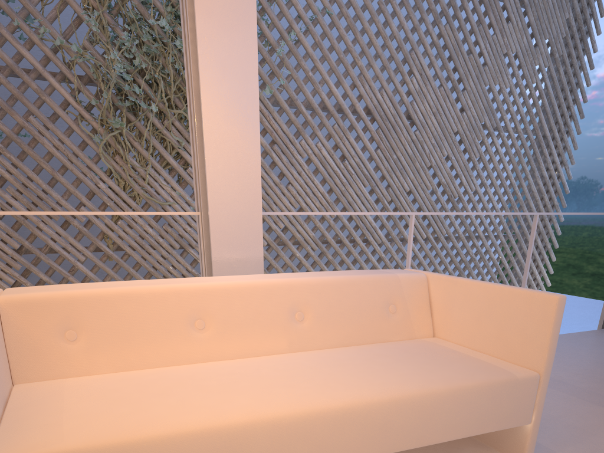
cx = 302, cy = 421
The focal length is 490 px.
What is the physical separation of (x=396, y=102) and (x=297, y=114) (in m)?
0.70

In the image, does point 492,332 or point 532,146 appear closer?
point 492,332

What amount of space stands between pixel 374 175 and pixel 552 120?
1.78 metres

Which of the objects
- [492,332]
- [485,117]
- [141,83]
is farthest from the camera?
[485,117]

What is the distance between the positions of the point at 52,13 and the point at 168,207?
0.92 m

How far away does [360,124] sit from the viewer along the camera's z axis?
430cm

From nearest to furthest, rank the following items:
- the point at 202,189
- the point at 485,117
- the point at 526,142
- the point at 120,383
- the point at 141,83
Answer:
1. the point at 120,383
2. the point at 202,189
3. the point at 141,83
4. the point at 485,117
5. the point at 526,142

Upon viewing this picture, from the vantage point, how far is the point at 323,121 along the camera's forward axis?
9.65ft

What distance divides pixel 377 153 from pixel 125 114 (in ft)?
5.27

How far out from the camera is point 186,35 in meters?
1.21

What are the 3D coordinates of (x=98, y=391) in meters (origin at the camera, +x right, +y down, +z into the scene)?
(-0.34, -0.05, 0.80)

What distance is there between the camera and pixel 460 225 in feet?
12.6

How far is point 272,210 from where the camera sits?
117 inches

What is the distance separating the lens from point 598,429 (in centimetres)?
119

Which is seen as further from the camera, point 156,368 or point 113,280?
point 113,280

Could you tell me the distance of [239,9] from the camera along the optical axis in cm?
115

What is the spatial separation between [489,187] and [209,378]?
384cm

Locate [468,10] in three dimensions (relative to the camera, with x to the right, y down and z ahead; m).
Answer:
(1.08, -2.68, 3.16)

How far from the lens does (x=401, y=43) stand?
3.01 meters

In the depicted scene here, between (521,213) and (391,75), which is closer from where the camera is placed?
(521,213)

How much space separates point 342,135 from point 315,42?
500 mm

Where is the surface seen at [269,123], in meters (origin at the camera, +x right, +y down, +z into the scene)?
(-0.19, -1.72, 2.80)

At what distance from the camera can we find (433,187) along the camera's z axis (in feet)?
11.5
